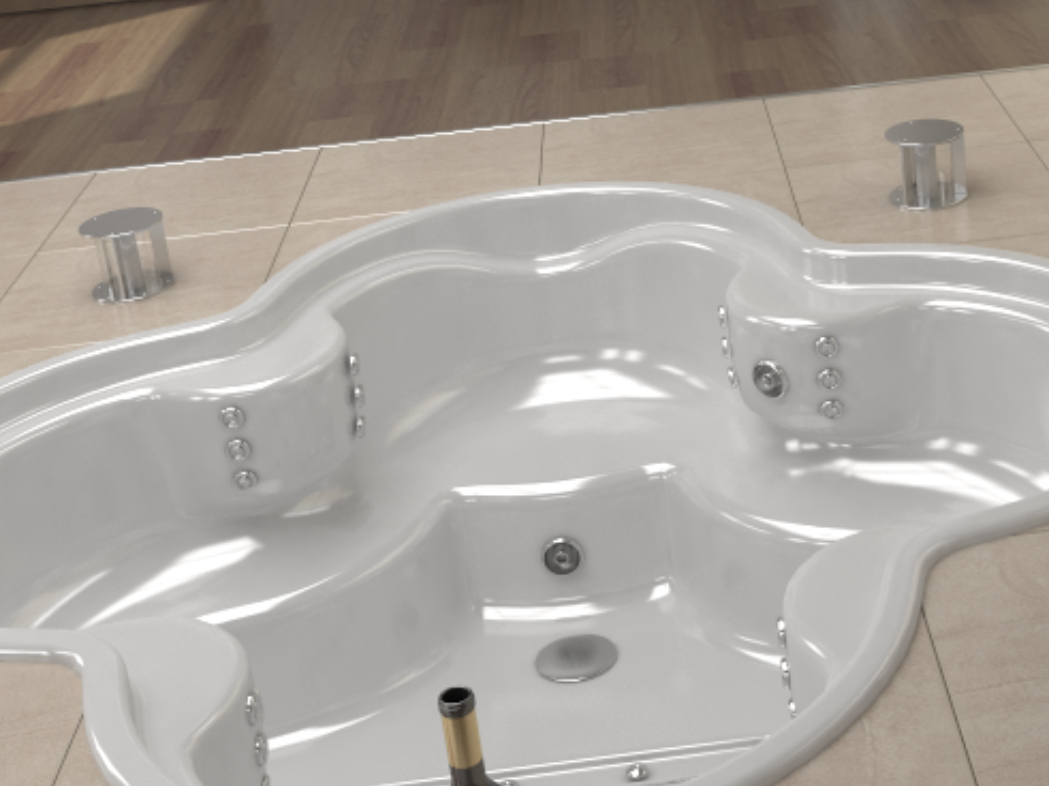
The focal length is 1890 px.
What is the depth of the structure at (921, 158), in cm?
359.3
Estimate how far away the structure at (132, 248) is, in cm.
351.3
